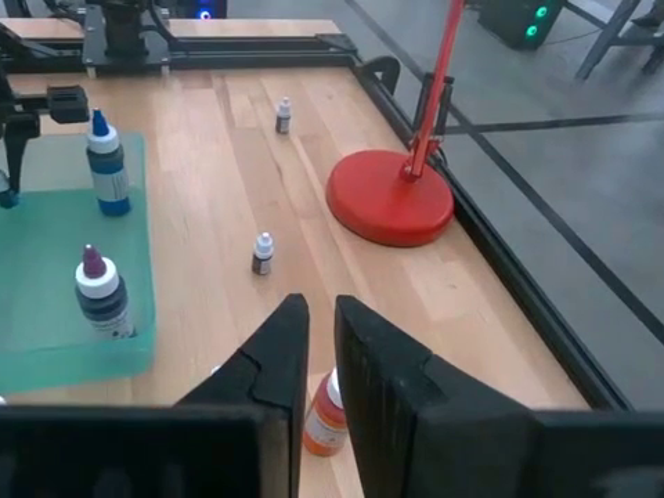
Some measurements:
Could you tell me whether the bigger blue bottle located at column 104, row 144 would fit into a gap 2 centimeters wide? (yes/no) No
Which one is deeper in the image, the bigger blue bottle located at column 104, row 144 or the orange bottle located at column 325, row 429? bigger blue bottle
